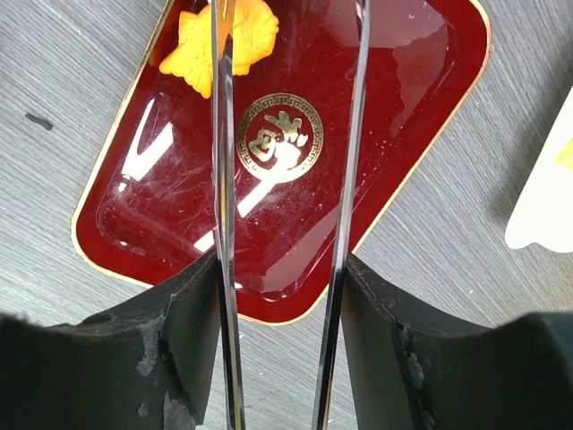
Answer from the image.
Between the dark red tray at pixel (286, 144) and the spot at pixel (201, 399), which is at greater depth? The dark red tray at pixel (286, 144) is the more distant one.
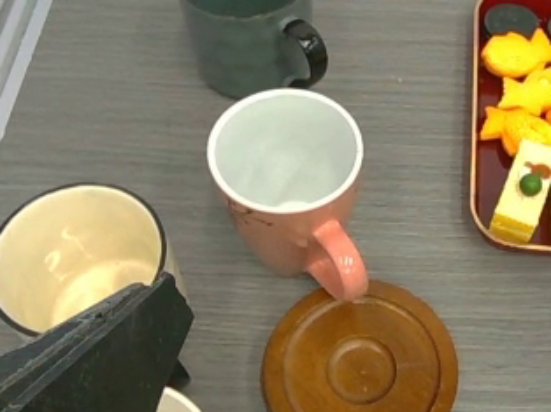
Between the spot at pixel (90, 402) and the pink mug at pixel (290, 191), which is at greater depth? The pink mug at pixel (290, 191) is the more distant one.
